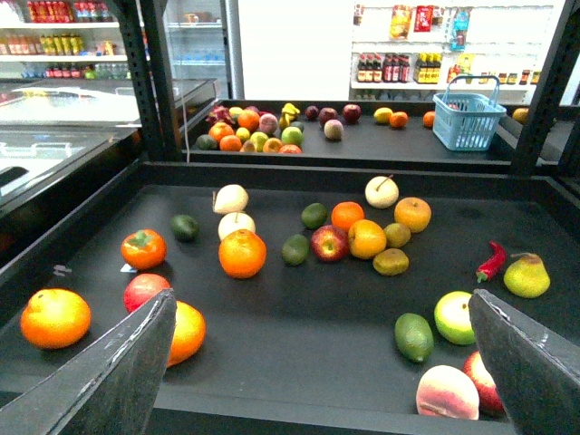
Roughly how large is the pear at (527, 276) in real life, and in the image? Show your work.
Physical size ≈ 8.5 cm
Endpoints: (521, 297), (535, 253)
Apparent size = √((535 - 521)² + (297 - 253)²) = 46 px
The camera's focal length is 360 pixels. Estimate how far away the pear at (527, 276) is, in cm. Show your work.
Depth = focal length · physical size / apparent size = 360 · 8.5 / 46 = 66.5 cm
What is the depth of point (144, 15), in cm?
92.2
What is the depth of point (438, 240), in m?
0.846
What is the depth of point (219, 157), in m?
1.164
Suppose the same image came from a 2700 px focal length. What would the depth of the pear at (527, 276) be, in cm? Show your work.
Depth = focal length · physical size / apparent size = 2700 · 8.5 / 46 = 498.9 cm
